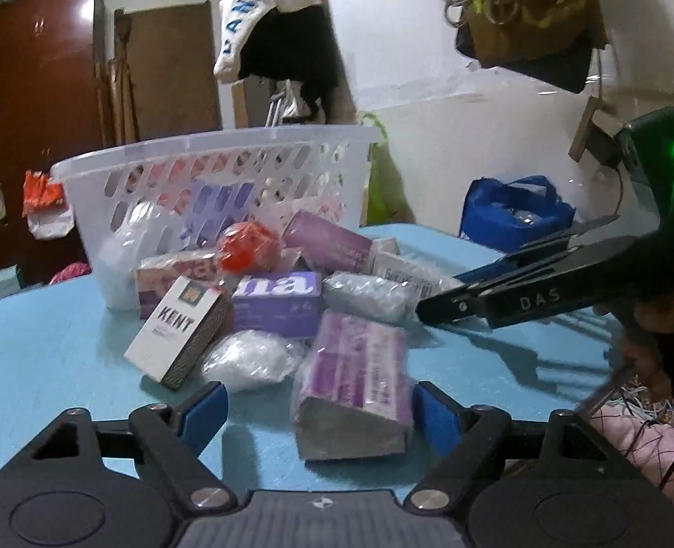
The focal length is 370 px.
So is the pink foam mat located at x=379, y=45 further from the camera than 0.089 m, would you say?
I can't answer that: there isn't a pink foam mat in the photo.
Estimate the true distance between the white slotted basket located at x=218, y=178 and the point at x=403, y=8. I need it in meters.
approximately 1.042 m
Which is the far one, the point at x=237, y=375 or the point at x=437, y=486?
the point at x=237, y=375
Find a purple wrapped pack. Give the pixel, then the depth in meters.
x=354, y=383, 0.135 m
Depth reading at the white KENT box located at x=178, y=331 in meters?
approximately 0.178 m
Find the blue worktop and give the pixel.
x=34, y=373
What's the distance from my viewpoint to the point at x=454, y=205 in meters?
approximately 0.992 m
